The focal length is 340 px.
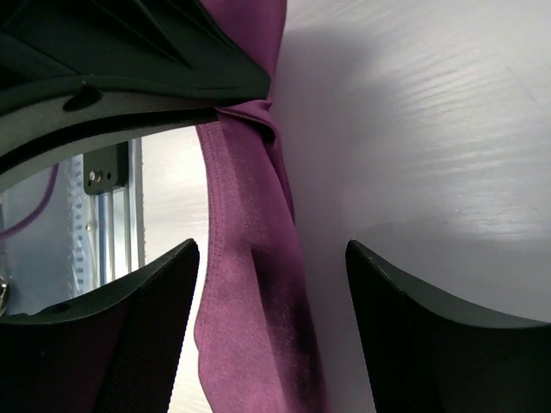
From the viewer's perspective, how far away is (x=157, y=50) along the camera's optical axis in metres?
0.10

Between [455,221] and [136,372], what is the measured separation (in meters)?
0.12

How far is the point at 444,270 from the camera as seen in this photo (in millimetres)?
127

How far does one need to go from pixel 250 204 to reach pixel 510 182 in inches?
3.61

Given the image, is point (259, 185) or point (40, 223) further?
point (40, 223)

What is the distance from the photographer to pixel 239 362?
0.17 m

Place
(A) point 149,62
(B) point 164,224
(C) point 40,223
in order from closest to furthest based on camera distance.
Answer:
1. (A) point 149,62
2. (B) point 164,224
3. (C) point 40,223

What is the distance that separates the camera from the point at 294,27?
17.6 centimetres

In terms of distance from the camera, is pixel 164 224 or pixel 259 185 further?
pixel 164 224

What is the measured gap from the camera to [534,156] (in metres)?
0.11

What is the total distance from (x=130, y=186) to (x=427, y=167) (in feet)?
0.78

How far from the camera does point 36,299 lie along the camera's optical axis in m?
0.43

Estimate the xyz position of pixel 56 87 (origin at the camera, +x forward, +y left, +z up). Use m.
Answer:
(0.072, 0.048, 0.026)

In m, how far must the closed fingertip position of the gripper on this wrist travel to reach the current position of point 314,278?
0.03

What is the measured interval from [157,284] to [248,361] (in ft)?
0.31

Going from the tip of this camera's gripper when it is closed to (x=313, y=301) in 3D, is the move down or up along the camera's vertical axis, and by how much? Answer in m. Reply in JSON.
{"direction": "down", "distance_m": 0.029}

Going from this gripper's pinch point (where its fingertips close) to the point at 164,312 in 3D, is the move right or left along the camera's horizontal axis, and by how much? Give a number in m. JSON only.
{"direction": "left", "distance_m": 0.031}

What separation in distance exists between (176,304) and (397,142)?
10.7 cm

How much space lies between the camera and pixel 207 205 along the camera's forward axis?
22.0 cm

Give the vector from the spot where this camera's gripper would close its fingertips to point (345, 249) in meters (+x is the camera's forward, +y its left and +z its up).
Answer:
(0.006, -0.035, -0.002)

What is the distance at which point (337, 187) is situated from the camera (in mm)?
158

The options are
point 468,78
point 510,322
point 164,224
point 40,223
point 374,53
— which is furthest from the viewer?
point 40,223

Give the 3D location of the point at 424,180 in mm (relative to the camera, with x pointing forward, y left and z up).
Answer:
(132, -59, 10)

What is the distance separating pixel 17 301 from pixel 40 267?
0.12 metres

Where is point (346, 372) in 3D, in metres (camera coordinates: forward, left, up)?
(0.154, -0.032, -0.077)

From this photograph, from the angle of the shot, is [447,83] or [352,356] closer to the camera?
[447,83]

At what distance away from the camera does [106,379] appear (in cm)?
6.9
